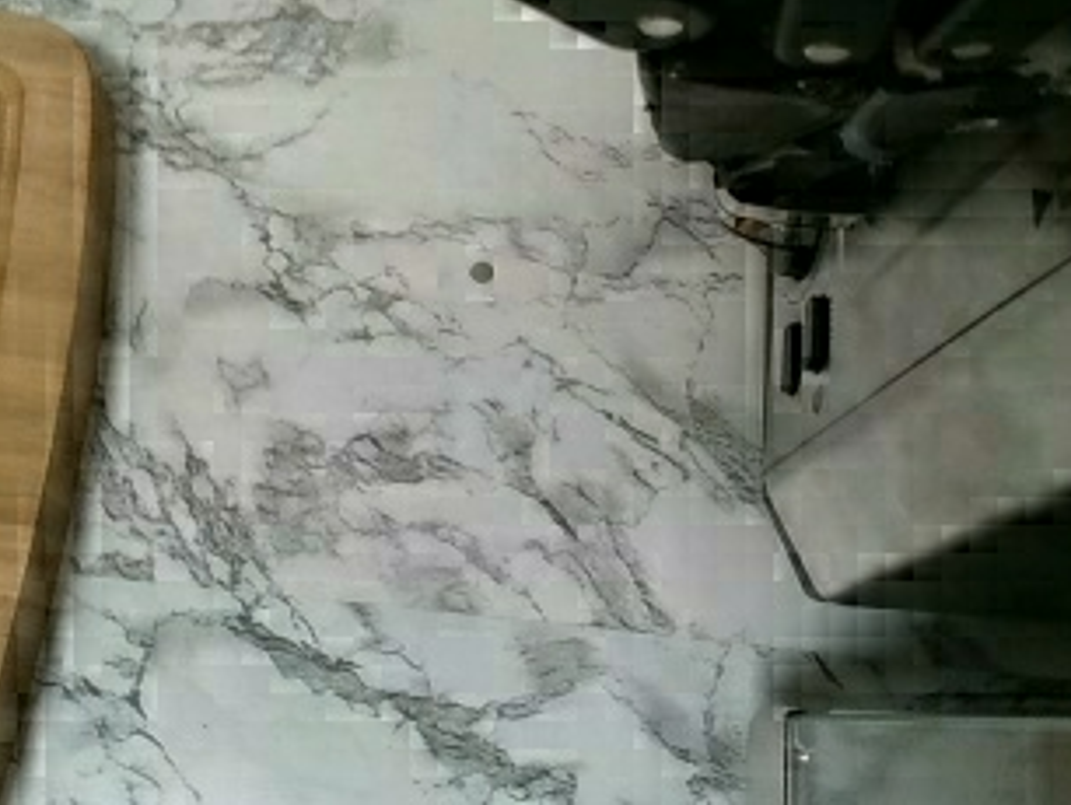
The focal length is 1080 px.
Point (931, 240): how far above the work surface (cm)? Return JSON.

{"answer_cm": 11.2}

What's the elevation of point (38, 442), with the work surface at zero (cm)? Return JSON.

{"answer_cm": 1.8}

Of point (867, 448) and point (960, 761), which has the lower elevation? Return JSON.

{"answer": "point (867, 448)"}

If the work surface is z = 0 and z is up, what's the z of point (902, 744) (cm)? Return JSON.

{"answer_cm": 10.5}

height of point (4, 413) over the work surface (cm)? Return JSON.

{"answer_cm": 1.8}

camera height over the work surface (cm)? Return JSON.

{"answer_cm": 25.9}

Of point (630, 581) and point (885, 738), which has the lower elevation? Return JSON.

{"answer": "point (630, 581)"}

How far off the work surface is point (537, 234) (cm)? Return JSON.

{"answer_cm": 0.0}

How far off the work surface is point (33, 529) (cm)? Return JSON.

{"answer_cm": 1.8}

